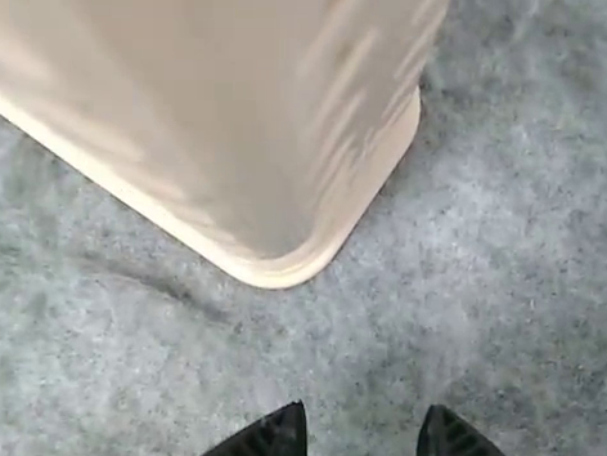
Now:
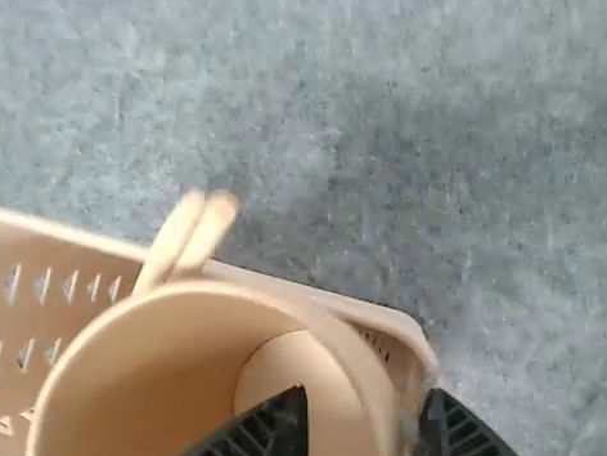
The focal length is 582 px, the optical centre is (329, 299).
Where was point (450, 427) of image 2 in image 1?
on the gripper
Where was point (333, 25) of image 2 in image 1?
out of view
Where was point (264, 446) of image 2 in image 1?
on the gripper
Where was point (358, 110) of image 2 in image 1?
out of view
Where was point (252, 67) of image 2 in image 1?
out of view
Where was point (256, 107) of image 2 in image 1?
out of view
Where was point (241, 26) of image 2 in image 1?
out of view
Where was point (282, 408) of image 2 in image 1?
on the gripper
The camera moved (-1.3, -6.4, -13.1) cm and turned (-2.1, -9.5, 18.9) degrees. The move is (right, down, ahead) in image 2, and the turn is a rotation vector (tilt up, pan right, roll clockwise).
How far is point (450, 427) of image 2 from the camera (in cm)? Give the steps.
Match in image 1: it moves with the camera, so can't triangulate
Depth ≈ 11.7 cm
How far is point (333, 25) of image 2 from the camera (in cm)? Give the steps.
Match in image 1: out of view, so can't triangulate
Depth ≈ 27.9 cm
